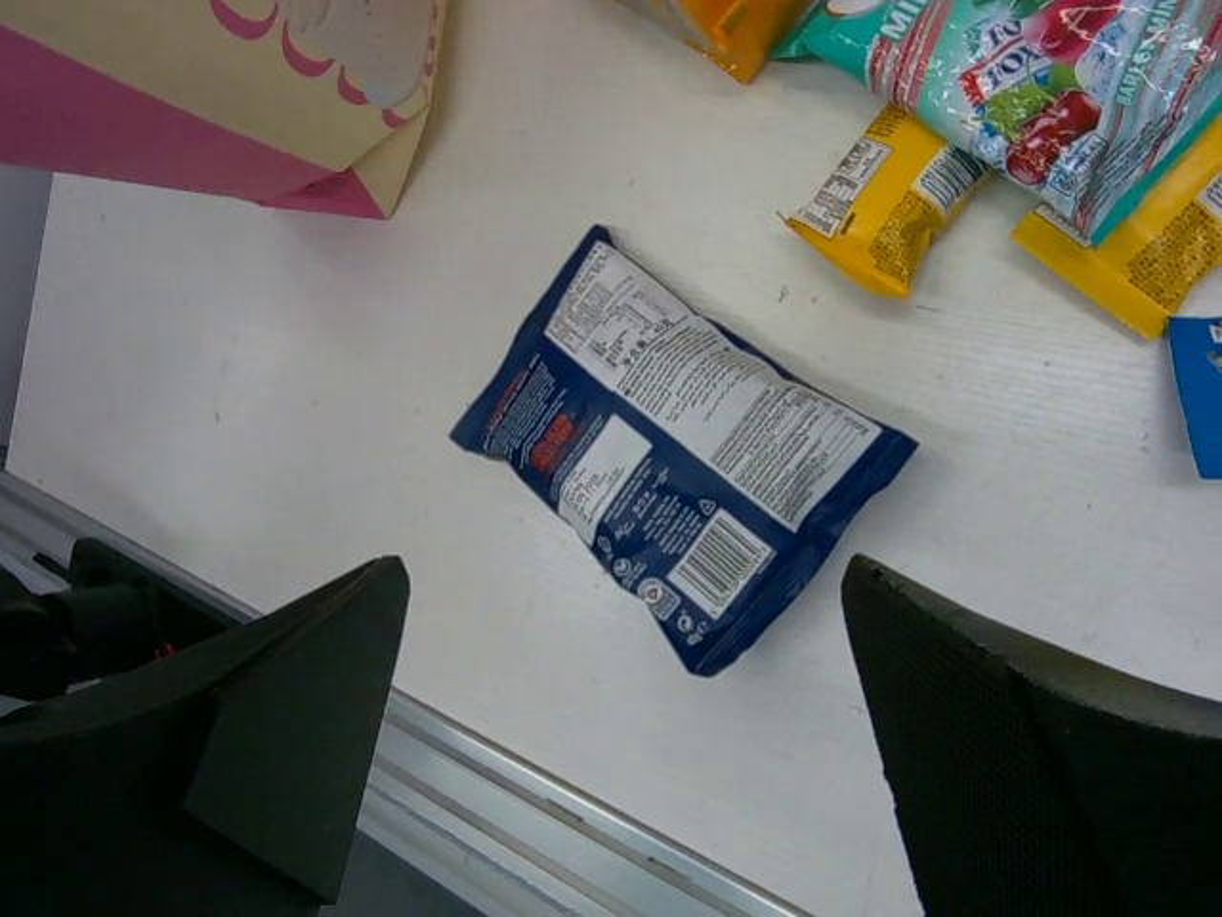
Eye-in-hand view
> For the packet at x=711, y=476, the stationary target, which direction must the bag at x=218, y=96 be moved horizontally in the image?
right
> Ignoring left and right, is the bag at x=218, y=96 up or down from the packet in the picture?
up
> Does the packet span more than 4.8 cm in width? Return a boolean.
true
